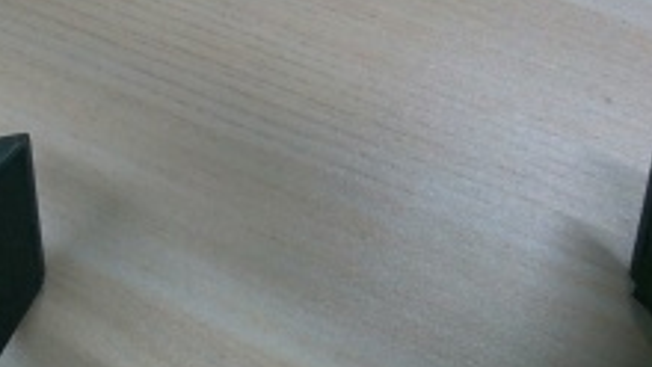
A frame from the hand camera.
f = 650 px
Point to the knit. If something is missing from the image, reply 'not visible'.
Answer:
not visible
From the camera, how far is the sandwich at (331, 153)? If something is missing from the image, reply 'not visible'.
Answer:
not visible
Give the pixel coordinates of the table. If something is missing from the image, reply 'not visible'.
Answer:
(360, 63)
